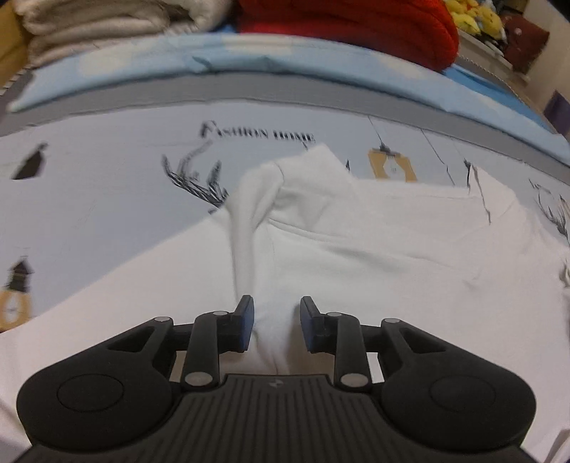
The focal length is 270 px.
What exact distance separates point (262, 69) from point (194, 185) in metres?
0.254

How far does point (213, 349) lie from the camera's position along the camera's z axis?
0.075 m

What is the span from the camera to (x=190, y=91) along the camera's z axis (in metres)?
0.310

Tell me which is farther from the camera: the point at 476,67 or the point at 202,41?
the point at 476,67

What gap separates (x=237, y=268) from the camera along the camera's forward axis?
0.604ft

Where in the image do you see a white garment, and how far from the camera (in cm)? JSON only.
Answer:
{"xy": [374, 242], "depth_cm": 19.5}

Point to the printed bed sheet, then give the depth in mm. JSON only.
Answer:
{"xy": [106, 213], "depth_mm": 201}

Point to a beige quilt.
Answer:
(106, 21)

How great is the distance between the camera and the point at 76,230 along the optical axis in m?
0.188

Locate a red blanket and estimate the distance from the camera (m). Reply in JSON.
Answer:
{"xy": [356, 21], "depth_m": 0.416}

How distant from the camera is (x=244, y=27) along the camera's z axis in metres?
0.439

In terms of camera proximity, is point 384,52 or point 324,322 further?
point 384,52

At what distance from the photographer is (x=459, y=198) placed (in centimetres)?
27.2

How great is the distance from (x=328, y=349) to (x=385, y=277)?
0.109m

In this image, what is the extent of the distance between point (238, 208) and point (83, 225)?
0.484 feet

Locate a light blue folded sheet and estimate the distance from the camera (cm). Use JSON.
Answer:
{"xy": [249, 57], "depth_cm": 34.2}

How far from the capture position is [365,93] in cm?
36.7

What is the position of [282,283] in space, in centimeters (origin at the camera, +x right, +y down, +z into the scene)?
(0.2, 3.1, 17.5)

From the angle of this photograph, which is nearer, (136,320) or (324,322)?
(324,322)

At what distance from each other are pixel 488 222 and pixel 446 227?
0.096 m

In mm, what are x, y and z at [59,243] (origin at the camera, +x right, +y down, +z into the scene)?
(-201, 5, 179)

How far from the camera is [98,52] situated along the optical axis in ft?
1.120
